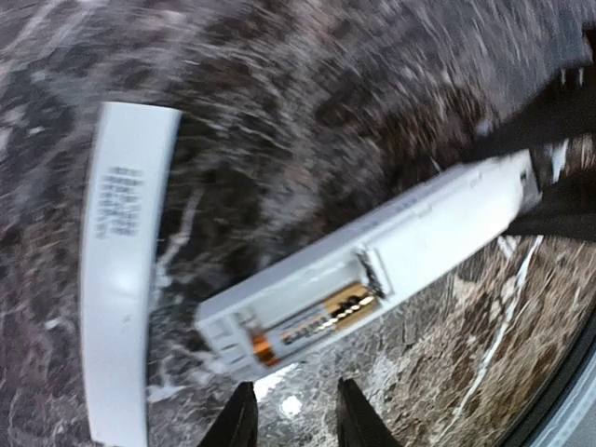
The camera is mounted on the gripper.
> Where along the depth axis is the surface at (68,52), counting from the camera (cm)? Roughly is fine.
10 centimetres
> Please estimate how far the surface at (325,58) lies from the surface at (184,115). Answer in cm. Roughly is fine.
6 centimetres
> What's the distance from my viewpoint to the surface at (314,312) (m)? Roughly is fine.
0.10 metres
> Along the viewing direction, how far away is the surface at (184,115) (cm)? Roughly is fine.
11 centimetres
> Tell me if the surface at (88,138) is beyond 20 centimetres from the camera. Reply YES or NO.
NO
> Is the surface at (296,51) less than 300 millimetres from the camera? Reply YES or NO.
YES
